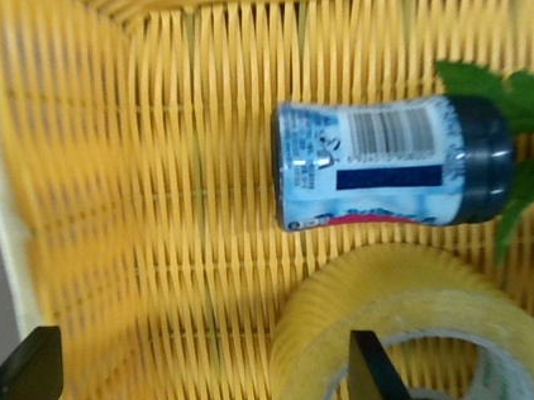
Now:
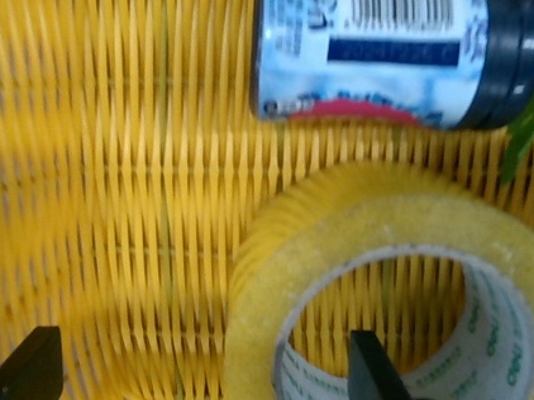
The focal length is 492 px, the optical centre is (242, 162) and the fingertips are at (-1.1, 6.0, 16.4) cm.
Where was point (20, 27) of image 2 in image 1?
[83, 169]
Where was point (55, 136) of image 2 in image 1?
[113, 249]
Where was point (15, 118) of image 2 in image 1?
[84, 242]
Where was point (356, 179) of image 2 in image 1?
[370, 267]
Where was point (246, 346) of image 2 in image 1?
out of view
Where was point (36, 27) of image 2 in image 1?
[93, 165]
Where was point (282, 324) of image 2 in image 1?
out of view
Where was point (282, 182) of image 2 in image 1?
[308, 268]
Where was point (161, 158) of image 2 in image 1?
[202, 257]
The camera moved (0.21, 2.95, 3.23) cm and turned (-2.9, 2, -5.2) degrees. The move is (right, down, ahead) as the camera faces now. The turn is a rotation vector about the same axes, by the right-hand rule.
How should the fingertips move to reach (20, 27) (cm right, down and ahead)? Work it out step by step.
Match in image 1: (83, 169)
Lens distortion: small
With the camera's turn undone = (83, 169) rotated by (2.9, -2, 5.2) degrees = (65, 129)
Disparity in y = 129 - 27 = 102 px
Pixels from centre = 129 - 162 = -33 px
Depth = (focal length * move down - pixels from centre * move ahead) / disparity = (492 * 2.95 - (-33) * 3.23) / 102 = (1451.4 - (-106.59)) / 102 = 1557.99 / 102 = 15.3 cm
Right of the camera = (x - centre x) * depth / focal length = (20 - 242) * 15.3 / 492 = -6.9 cm
Down from the camera = (y - centre y) * depth / focal length = (27 - 162) * 15.3 / 492 = -4.2 cm
Offset = (right, down, depth) - fingertips = (-6.9, -4.2, 15.3) - (-1.1, 6.0, 16.4) = (-5.8, -10.2, -1.1) cm
Is that point where the fingertips would close? no
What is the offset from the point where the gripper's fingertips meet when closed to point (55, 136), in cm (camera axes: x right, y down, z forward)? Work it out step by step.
Match in image 1: (113, 249)
Lens distortion: small
With the camera's turn undone = (113, 249) rotated by (2.9, -2, 5.2) degrees = (89, 211)
Disparity in y = 211 - 136 = 75 px
Pixels from centre = 211 - 162 = 49 px
Depth = (focal length * move down - pixels from centre * move ahead) / disparity = (492 * 2.95 - 49 * 3.23) / 75 = (1451.4 - 158.27) / 75 = 1293.13 / 75 = 17.2 cm
Right of the camera = (x - centre x) * depth / focal length = (55 - 242) * 17.2 / 492 = -6.5 cm
Down from the camera = (y - centre y) * depth / focal length = (136 - 162) * 17.2 / 492 = -0.9 cm
Offset = (right, down, depth) - fingertips = (-6.5, -0.9, 17.2) - (-1.1, 6.0, 16.4) = (-5.4, -6.9, 0.8) cm
Is that point where the fingertips would close? no
